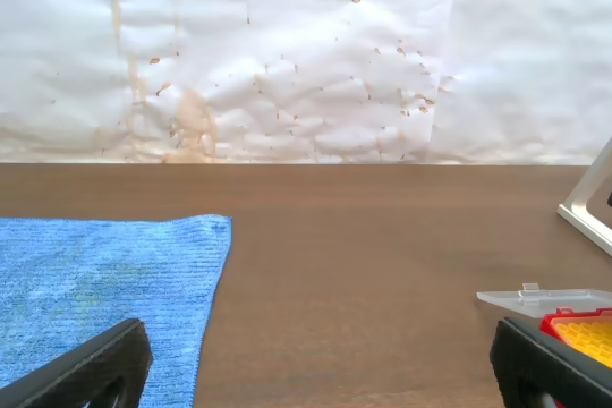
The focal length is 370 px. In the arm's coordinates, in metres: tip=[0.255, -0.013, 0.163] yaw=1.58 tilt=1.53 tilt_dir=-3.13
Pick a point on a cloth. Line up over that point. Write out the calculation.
Cloth: pixel (59, 277)
Spot straight below the gripper: below the image
Offset right in the image ≈ -0.251 m
Offset up in the image ≈ 0.194 m
Image right, in the arm's axes = (cos(yaw), sin(yaw)) = (cos(1.58), sin(1.58)) = (-0.009, 1.000)
Image up, in the arm's axes = (-sin(yaw), cos(yaw)) = (-1.000, -0.009)
Move = offset right × image right + offset up × image up = -0.251 × (-0.009, 1.000) + 0.194 × (-1.000, -0.009) = (-0.192, -0.253) m
Target = tip + move = (0.255, -0.013) + (-0.192, -0.253) = (0.063, -0.266) m
Length of the move = √((-0.192)² + (-0.253)²) = 0.318 m
Lined up before moving (within 0.02 m)? 0.318 ≥ 0.02, so no
